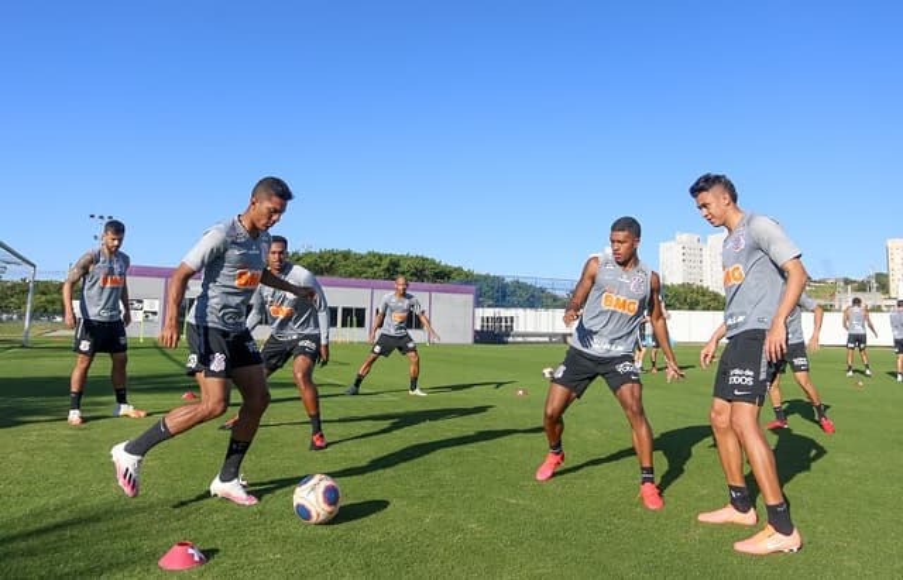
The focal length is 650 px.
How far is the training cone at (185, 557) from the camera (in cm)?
345.1
